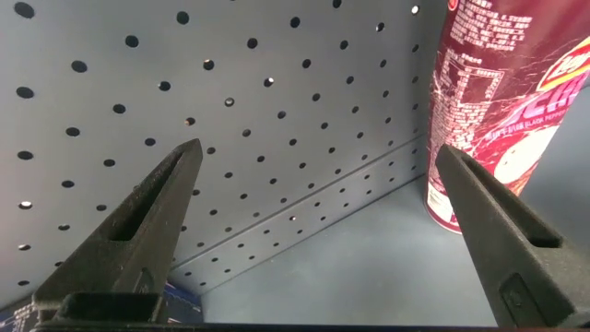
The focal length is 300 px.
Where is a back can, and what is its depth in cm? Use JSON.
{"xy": [499, 101], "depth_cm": 15.3}
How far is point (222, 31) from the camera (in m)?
0.14
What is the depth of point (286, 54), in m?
0.17
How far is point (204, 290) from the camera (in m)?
0.28
